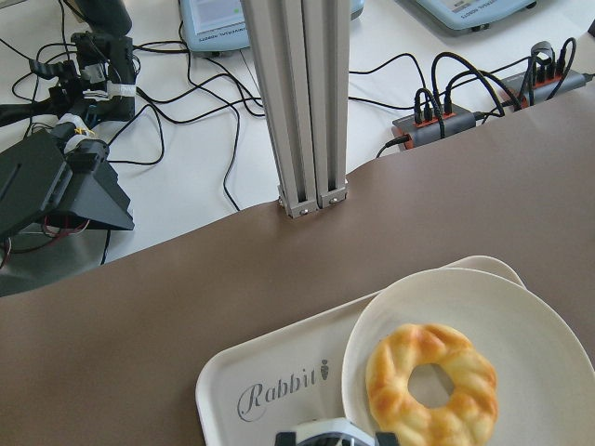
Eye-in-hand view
depth of pixel 48,72
Answer in centimeters. Return JSON. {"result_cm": 62.3}
Calculate the distance from pixel 399,419 to pixel 414,404. Answer in centimeters. Return JSON. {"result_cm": 1.7}
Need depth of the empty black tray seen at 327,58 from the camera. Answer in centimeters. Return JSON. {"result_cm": null}
Point to the tray. Return JSON. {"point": [280, 381]}
